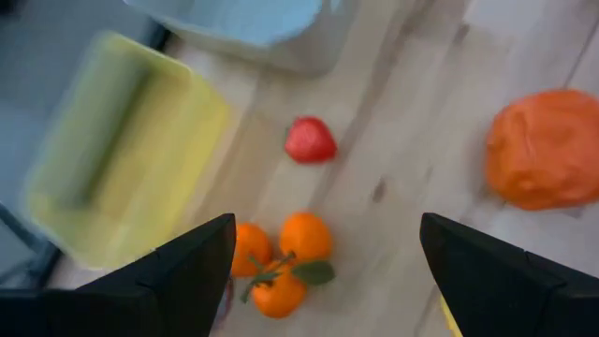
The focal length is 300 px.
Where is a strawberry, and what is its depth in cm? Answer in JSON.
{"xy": [309, 140], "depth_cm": 25.0}
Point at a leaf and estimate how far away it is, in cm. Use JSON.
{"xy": [314, 272], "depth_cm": 22.6}
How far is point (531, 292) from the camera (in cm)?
6.2
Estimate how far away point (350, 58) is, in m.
0.27
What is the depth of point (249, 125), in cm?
29.1
